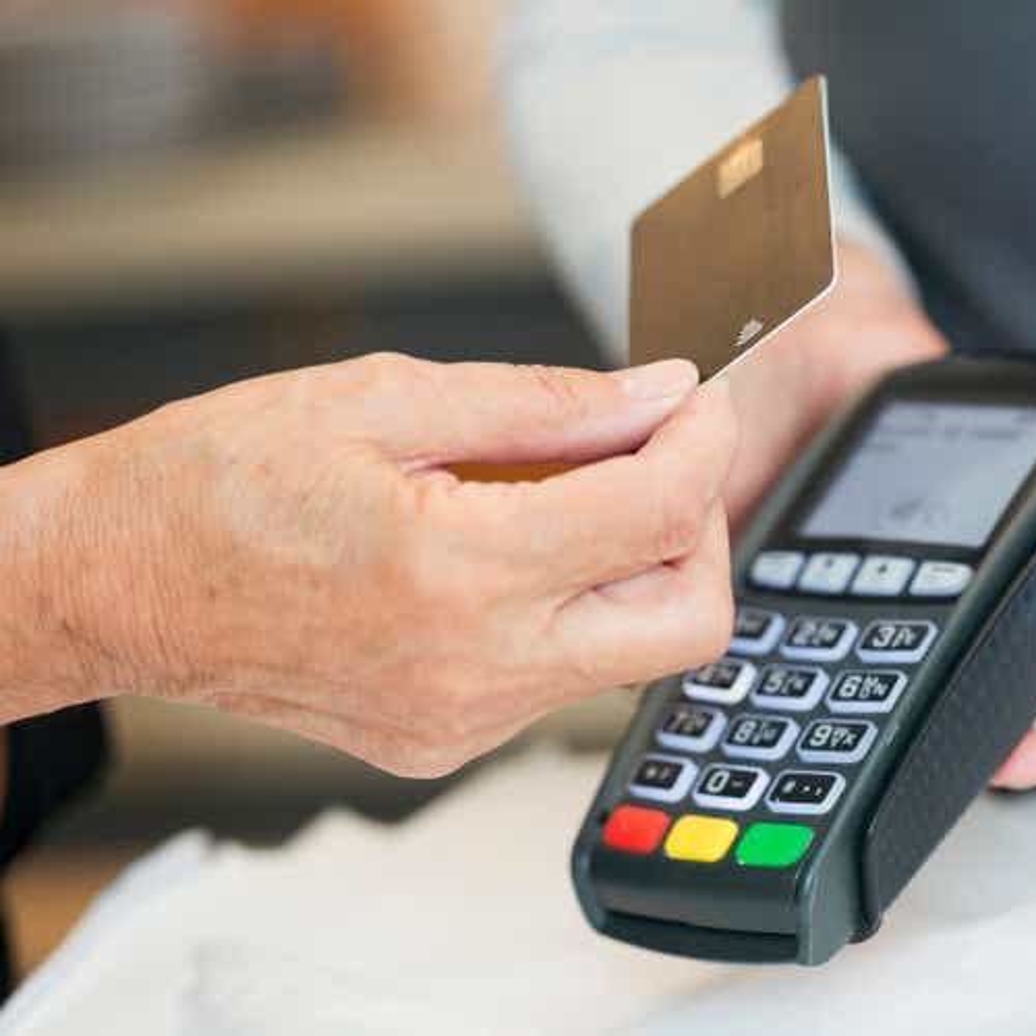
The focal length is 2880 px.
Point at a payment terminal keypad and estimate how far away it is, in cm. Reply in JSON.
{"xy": [784, 709], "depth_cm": 65.5}
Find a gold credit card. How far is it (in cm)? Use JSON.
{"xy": [738, 241], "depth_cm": 64.1}
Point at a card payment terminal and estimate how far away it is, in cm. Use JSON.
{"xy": [883, 651], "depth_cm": 65.1}
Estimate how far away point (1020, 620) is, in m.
0.651
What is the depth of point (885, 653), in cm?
65.0
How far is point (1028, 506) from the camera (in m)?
0.667
